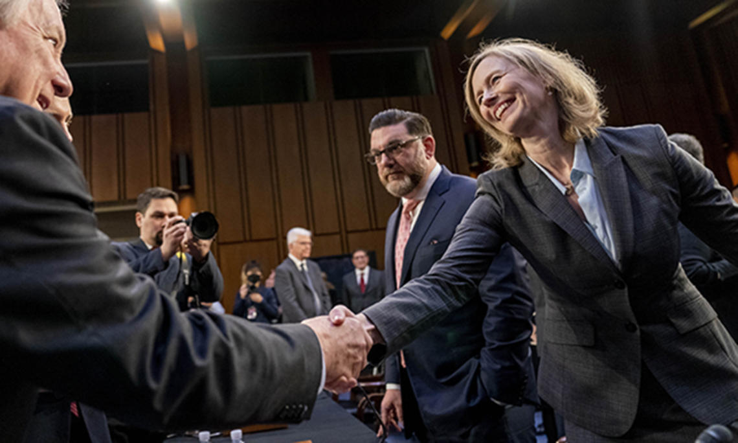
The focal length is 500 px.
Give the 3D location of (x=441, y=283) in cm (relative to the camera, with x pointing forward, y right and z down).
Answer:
(142, 20, 17)

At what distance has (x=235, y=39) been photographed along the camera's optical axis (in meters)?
8.12

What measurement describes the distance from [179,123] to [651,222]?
7631 mm

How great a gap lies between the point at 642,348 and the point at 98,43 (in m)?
8.62

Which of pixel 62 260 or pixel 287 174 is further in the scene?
pixel 287 174

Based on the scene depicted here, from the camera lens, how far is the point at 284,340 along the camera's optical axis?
79 cm

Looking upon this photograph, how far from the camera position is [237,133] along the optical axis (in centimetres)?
788

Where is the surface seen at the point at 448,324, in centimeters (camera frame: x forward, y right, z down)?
(181, 29, 37)

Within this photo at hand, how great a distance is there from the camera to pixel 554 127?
4.80ft

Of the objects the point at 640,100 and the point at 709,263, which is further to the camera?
the point at 640,100

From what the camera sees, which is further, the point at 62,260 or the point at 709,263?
the point at 709,263

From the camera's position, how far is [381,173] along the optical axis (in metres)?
2.25

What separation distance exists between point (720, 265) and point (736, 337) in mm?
425

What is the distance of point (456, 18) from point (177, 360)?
804cm

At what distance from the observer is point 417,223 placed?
1.94 metres

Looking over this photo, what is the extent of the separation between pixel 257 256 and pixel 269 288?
1849 mm

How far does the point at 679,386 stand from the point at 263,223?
6.89 m

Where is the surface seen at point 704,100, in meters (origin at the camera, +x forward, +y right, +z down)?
(8.83, 5.87, -2.12)

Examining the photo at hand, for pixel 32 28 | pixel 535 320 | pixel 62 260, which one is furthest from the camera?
pixel 535 320

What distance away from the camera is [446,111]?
8305 mm

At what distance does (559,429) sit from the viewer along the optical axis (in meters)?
3.39

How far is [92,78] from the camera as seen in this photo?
7.89 m

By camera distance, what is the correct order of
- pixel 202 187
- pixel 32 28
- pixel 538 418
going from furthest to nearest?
1. pixel 202 187
2. pixel 538 418
3. pixel 32 28
